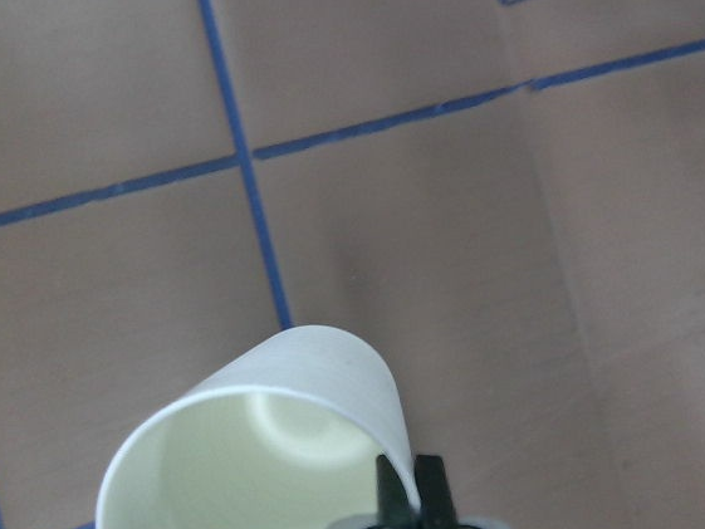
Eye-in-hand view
Prompt: Using depth, how far is the surface at column 307, row 53 from the surface at column 25, row 446?
a) 22.3 cm
b) 37.8 cm
Response: b

Prompt: Using depth, how far is the surface at column 231, row 264 from the surface at column 302, row 324?
a) 3.9 cm
b) 7.4 cm
c) 1.1 cm
d) 2.1 cm
Response: b

Prompt: Using depth, how far is the surface at column 371, row 241 from the surface at column 534, row 60?
a) 9.0 cm
b) 21.8 cm
c) 14.0 cm
Response: b

Prompt: Can you tell how far the surface at column 302, row 324 is from the camera?
a) 46.9 cm
b) 23.3 cm
Response: a

